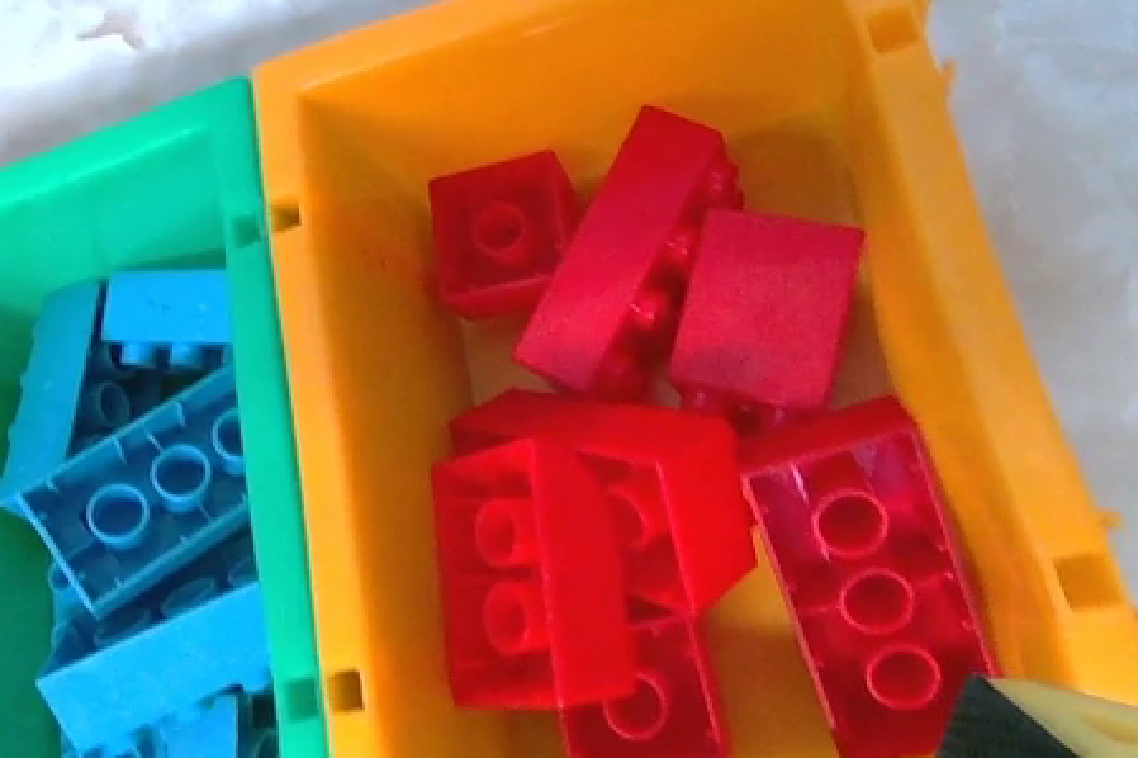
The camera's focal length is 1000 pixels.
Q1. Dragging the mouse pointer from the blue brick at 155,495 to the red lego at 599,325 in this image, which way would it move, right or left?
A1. right

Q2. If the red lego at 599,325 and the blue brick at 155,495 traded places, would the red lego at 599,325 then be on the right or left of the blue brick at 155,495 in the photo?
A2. left

